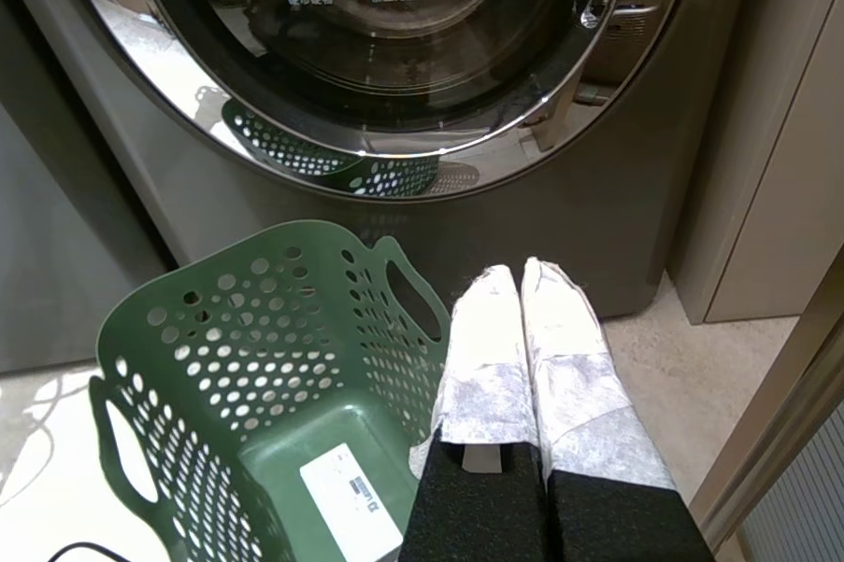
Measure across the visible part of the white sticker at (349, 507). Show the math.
Real size ≈ 6.7 cm
Edges: (326, 522), (374, 493)
Apparent size = √((374 - 326)² + (522 - 493)²) = 56 px
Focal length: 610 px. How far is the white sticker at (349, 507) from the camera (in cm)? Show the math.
Distance = focal length × real size / apparent size = 610 × 6.7 / 56 = 73.0 cm
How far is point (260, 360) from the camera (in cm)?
72.9
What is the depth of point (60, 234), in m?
0.720
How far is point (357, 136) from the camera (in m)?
0.607
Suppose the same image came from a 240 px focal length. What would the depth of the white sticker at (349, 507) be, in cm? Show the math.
Distance = focal length × real size / apparent size = 240 × 6.7 / 56 = 28.7 cm
